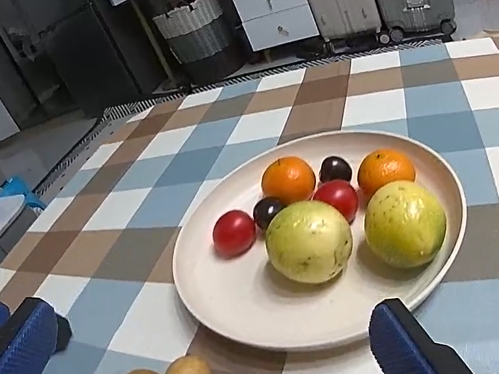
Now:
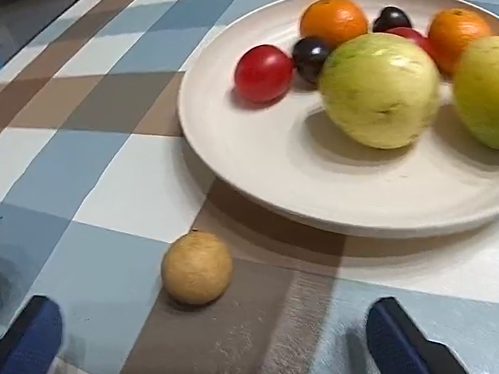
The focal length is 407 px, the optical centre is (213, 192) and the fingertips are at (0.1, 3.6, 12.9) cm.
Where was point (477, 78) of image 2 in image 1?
[374, 224]
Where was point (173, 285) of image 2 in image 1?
out of view
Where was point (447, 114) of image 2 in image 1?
[364, 248]
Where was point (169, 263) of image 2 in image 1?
out of view
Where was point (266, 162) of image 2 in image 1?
[235, 303]
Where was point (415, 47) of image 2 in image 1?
[328, 208]
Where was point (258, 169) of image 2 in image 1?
[228, 311]
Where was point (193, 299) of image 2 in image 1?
out of view
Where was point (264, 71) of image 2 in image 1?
[232, 232]
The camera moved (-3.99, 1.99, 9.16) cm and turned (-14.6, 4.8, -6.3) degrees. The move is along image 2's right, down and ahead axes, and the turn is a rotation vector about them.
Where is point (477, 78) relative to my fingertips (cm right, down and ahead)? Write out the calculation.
In image 1: (374, 224)
Lens distortion: too large to triangulate
Estimated depth ≈ 15.1 cm
Right of the camera ≈ 12.0 cm
Down from the camera ≈ -5.2 cm
Offset = (right, down, depth) - fingertips = (12.0, -5.2, 15.1) - (0.1, 3.6, 12.9) = (11.9, -8.8, 2.2) cm
Would closing now pinch that exact spot? no
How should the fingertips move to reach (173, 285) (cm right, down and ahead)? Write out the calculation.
In image 1: out of view, so can't triangulate
Estimated depth ≈ 15.8 cm
Right of the camera = (x - centre x) × depth / focal length = (173 - 213) × 15.8 / 407 = -1.6 cm
Down from the camera = (y - centre y) × depth / focal length = (285 - 192) × 15.8 / 407 = 3.6 cm
Offset = (right, down, depth) - fingertips = (-1.6, 3.6, 15.8) - (0.1, 3.6, 12.9) = (-1.7, 0.0, 2.9) cm
Would closing now pinch that exact spot? no
